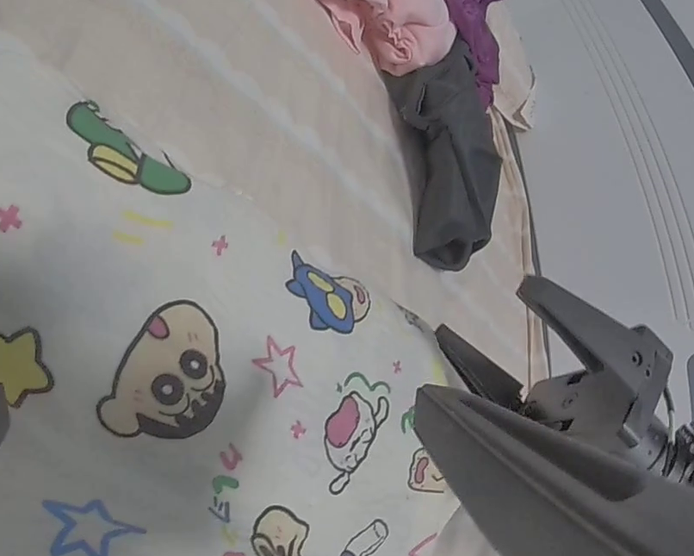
Prompt: What is the depth value of point <182, 377>, in mm? Digits only.
Response: 134

Prompt: How far into the scene is point <163, 490>, counting from the camera, in mm? Digits only.
Response: 122

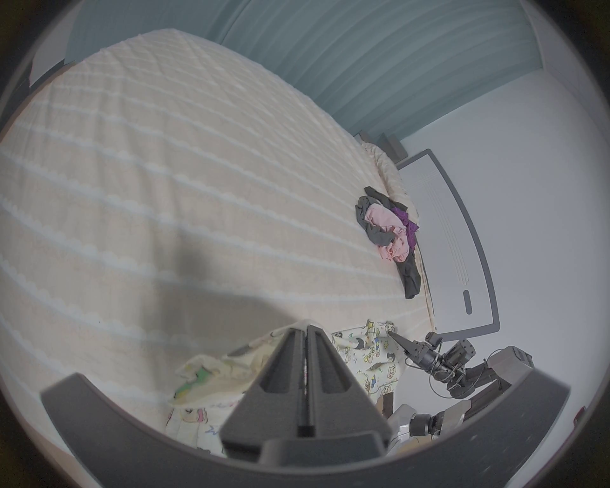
Prompt: What is the depth value of point <323, 172>, in mm? Digits only.
Response: 530

Prompt: How far into the scene is point <249, 136>, counting from the camera, in mm? Digits only.
Response: 354

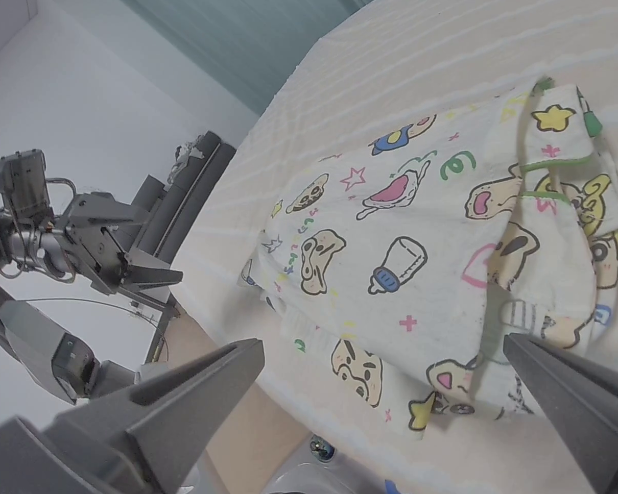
Prompt: What is the depth value of point <390, 162>, in mm? Digits only.
Response: 185

Prompt: How far into the scene is point <260, 325>, counting from the camera, in mm? Digits only.
Response: 303

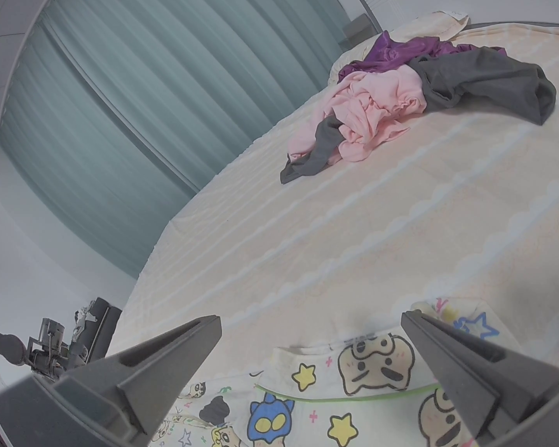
Prompt: What is the depth value of point <368, 87>, in mm? Digits only.
Response: 273

Prompt: How far into the scene is point <448, 165>, counting from the camera, in mm? Digits only.
Response: 173

